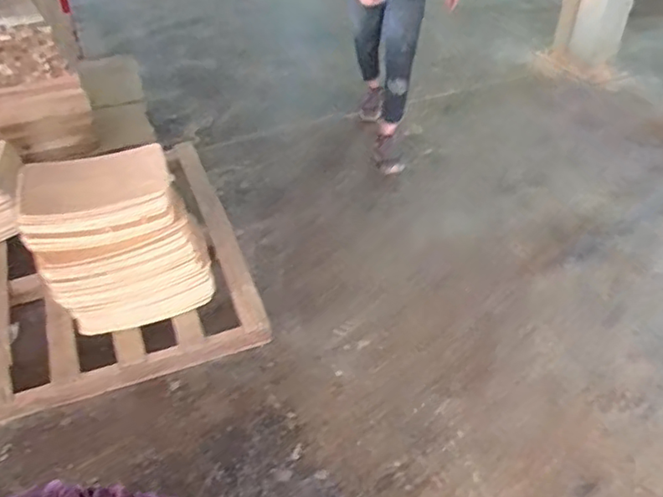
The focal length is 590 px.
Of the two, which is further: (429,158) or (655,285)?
(429,158)

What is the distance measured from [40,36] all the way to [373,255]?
1.301m

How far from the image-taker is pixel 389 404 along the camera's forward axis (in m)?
1.655

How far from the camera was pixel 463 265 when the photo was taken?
2.080 meters

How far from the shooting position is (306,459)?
1535 millimetres

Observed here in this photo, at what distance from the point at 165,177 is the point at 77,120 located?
79.6 centimetres

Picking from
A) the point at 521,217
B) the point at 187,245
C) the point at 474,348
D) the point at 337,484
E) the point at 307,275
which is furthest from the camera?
the point at 521,217

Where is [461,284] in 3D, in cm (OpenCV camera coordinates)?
(44.6, 12.2, 200.9)

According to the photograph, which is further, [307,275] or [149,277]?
[307,275]

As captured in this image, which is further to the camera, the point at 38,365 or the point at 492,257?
the point at 492,257

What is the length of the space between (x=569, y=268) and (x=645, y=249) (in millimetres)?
339

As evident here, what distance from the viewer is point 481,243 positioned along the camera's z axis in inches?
85.78

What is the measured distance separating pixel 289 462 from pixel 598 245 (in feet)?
4.642

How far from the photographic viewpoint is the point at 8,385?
1.573 metres

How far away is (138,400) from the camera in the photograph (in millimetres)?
1638

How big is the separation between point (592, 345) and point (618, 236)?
0.606 metres

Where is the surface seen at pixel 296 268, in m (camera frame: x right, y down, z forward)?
(-0.119, 0.071, 2.033)

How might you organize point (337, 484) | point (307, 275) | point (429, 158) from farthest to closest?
point (429, 158)
point (307, 275)
point (337, 484)

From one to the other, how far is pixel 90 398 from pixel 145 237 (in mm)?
465

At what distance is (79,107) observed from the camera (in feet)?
7.164

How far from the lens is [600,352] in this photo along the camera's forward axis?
70.91 inches

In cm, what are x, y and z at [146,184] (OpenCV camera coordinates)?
(-49.8, -17.3, 159.7)

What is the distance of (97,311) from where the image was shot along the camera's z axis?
1596mm
